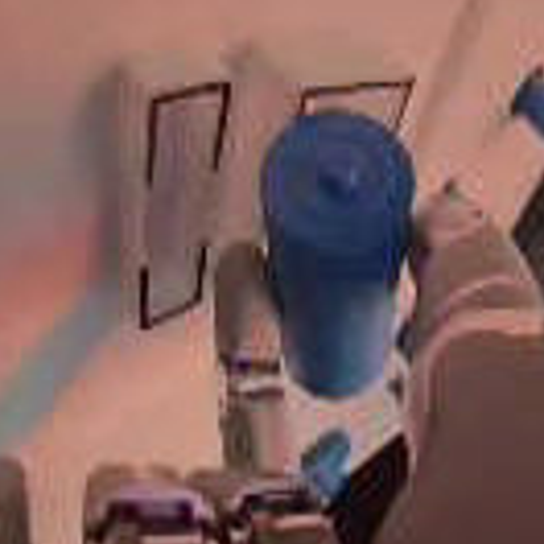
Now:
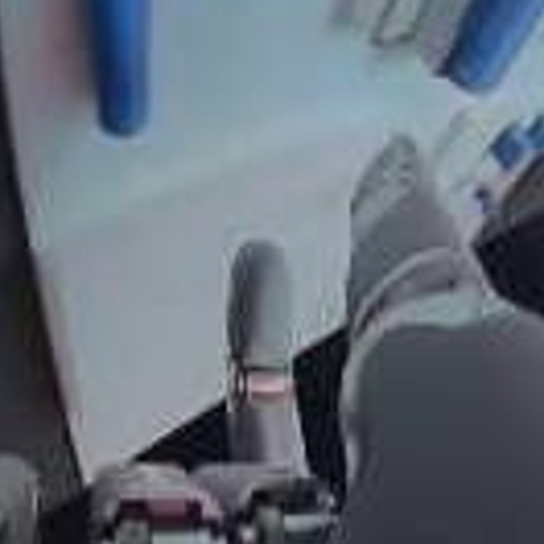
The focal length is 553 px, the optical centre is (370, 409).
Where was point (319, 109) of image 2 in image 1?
[123, 398]
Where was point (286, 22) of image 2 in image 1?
[23, 341]
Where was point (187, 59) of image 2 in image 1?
out of view
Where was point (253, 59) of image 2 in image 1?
out of view
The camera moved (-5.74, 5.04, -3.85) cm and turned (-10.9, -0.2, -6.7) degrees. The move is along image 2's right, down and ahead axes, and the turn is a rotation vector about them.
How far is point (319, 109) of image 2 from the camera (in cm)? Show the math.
Same point in image 1: (123, 398)
Lens distortion: too large to triangulate
Estimated depth ≈ 20.5 cm
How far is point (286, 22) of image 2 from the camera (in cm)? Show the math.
Same point in image 1: (23, 341)
Lens distortion: too large to triangulate
Estimated depth ≈ 15.6 cm
